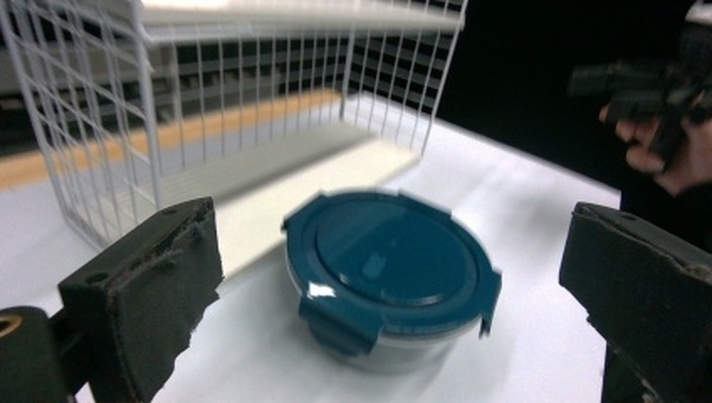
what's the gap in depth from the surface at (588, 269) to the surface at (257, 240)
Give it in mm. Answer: 237 millimeters.
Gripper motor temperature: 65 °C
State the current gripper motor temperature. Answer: The gripper motor temperature is 65 °C.
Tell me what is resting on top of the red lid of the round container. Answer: Nothing, and the lid is dark teal.
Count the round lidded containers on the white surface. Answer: There is one round lidded container.
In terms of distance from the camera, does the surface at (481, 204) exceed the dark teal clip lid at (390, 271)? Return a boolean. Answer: True
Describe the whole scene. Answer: A round, clear-sided container with a dark teal lid sits on a white surface between two black gripper fingers. Behind it is a white wire rack, with a strip of light wood beyond. At the right, a hand holds a dark device against a black background.
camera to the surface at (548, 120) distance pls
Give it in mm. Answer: 754 millimeters.
